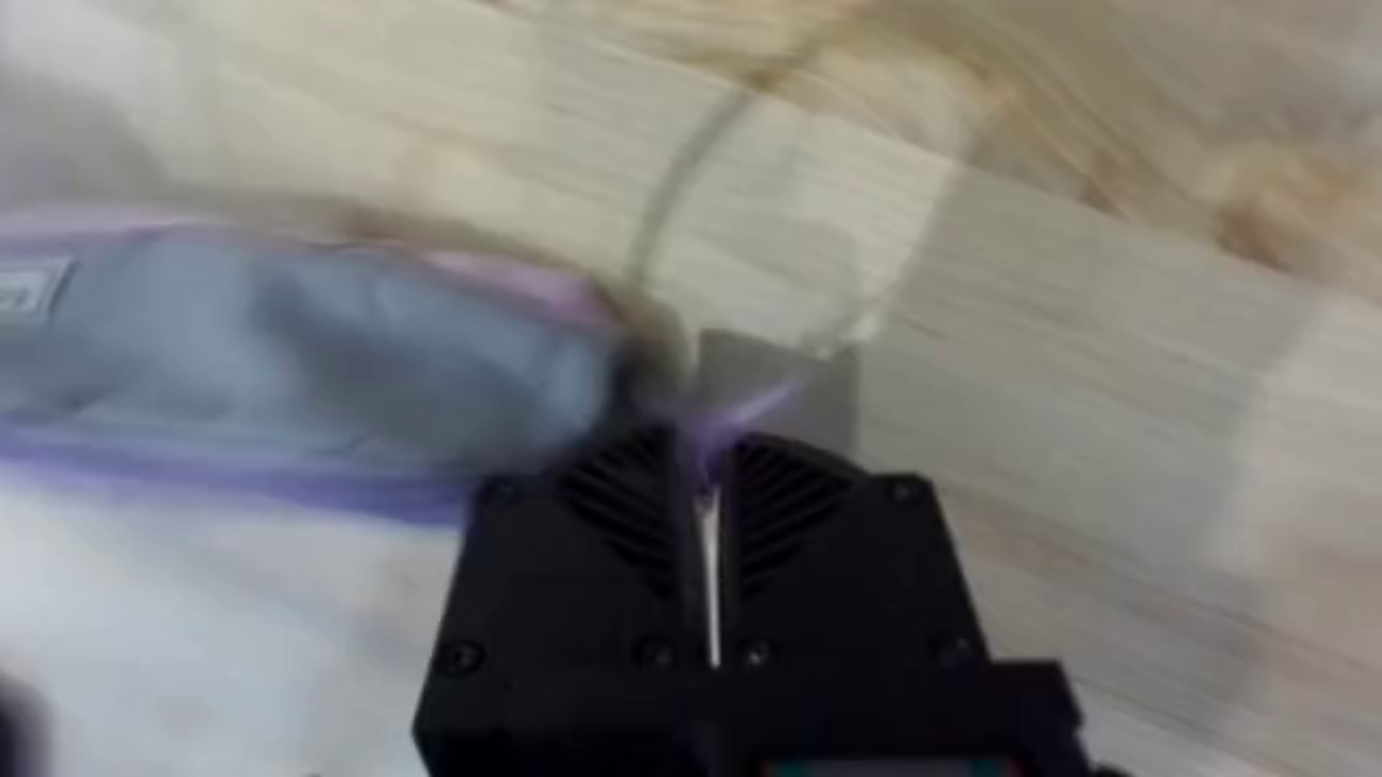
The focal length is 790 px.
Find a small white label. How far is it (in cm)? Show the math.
Location: (31, 277)
Edge pixels: (35, 260), (35, 322)
Size in pixels = 322 − 260 = 62 px
Actual size ≈ 1.7 cm
Depth = focal length × actual size ÷ size in pixels = 790 × 1.7 ÷ 62 = 21.7 cm
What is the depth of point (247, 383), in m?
0.21
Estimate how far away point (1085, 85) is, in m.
0.20
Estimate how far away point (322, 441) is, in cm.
21.5
